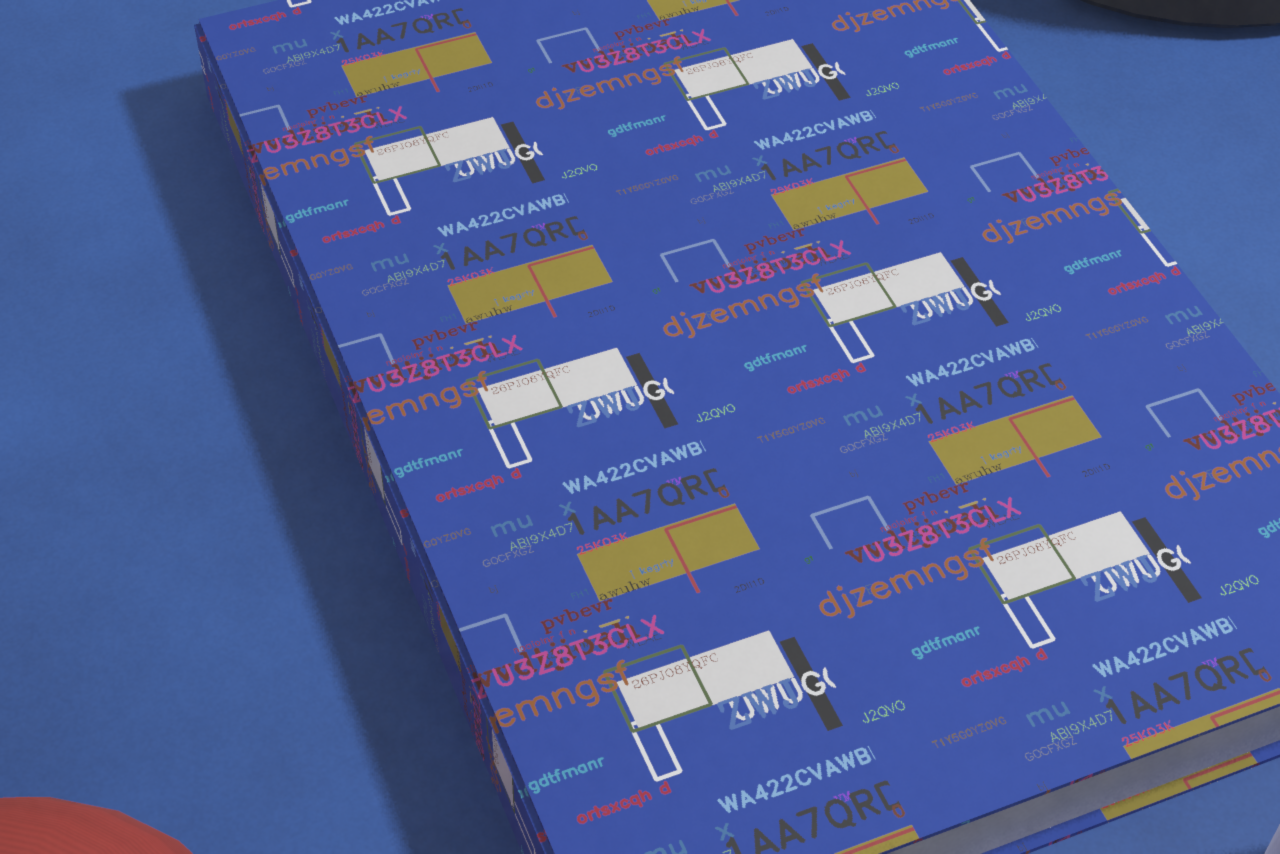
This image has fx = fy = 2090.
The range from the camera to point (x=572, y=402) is 313 mm.
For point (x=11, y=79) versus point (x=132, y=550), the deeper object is point (x=11, y=79).
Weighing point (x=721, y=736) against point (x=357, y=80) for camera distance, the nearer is point (x=721, y=736).
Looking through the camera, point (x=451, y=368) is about 317 mm away.
